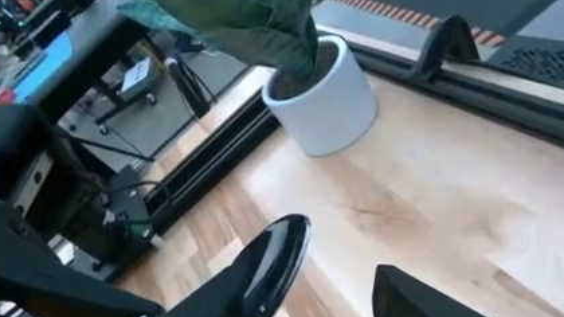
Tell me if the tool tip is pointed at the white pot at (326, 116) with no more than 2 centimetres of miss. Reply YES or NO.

NO

